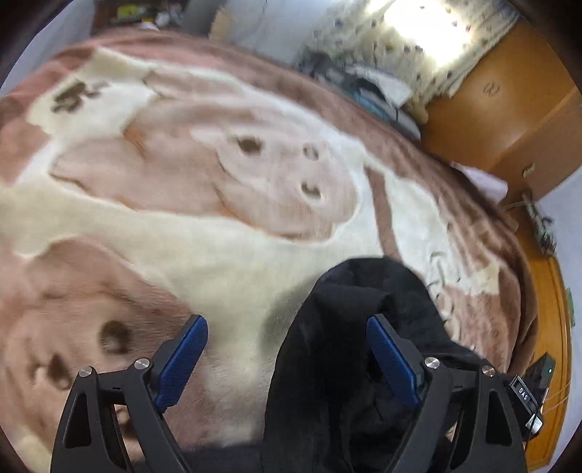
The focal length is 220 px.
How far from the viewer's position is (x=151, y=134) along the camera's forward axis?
0.225m

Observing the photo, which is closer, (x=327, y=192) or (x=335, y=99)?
(x=327, y=192)

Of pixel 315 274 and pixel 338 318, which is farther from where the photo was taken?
pixel 315 274

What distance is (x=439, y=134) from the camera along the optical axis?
0.935m

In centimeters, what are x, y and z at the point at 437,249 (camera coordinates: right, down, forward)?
(34.5, -1.1, 44.1)

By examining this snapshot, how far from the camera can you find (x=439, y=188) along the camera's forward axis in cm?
60.7

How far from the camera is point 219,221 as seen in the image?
23.2cm

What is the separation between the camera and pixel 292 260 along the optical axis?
0.254 meters

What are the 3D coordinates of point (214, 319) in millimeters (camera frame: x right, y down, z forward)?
(-67, 59, 190)

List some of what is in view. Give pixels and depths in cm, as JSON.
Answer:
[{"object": "plush blanket", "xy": [225, 255], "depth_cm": 22.0}]

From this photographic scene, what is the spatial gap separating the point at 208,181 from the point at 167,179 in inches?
1.98

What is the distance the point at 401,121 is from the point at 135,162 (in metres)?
1.233

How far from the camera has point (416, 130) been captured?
977 millimetres

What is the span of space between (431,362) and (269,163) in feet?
0.996

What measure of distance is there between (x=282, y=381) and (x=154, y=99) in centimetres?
40.9

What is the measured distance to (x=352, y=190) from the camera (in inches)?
14.46

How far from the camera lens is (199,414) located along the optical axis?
5.74 inches

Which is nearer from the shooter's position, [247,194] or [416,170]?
[247,194]
